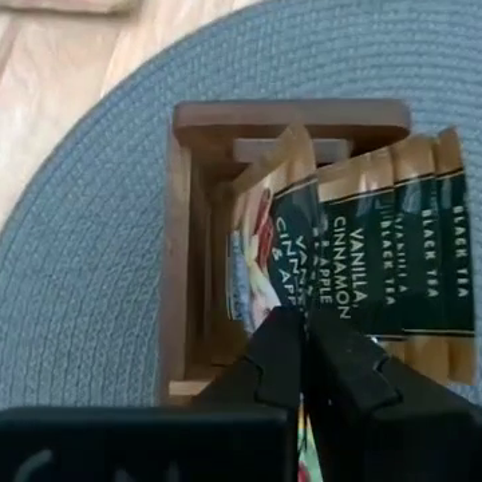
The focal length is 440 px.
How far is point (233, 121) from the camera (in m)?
0.131
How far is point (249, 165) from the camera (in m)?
0.142
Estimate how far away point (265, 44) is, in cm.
19.8
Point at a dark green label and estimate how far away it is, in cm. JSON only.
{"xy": [458, 289], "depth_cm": 11.1}
